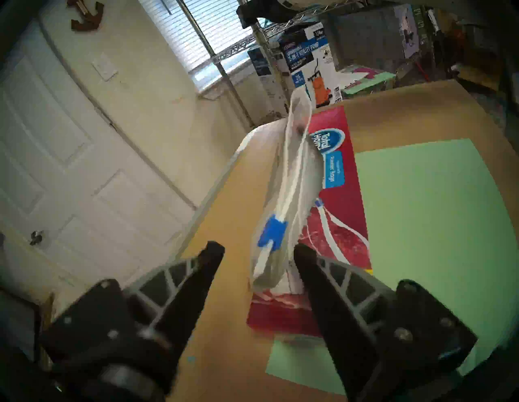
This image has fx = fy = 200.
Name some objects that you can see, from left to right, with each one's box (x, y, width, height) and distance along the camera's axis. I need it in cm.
1. white window blind: [139, 0, 113, 89]; 87.6 cm
2. green paper sheet: [266, 336, 79, 59]; 13.8 cm
3. green paper sheet: [343, 72, 52, 23]; 75.7 cm

